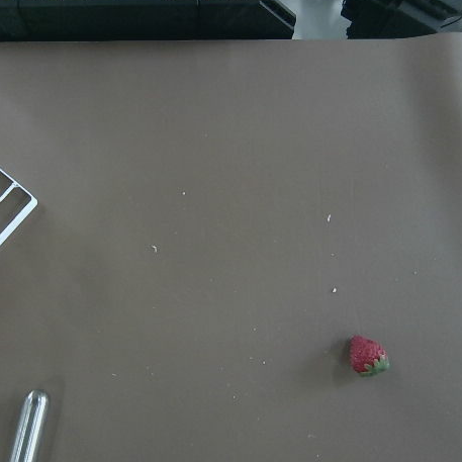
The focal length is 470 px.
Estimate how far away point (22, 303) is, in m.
0.45
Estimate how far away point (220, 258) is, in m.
0.46
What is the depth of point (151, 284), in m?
0.46
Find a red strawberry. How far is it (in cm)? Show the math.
Pixel: (369, 358)
Endpoints: (350, 356), (387, 356)
Size in the image = 387 - 350 = 37 px
Physical size ~ 3.1 cm
Distance from the camera = focal length * physical size / size in the image = 470 * 3.1 / 37 = 39.4 cm
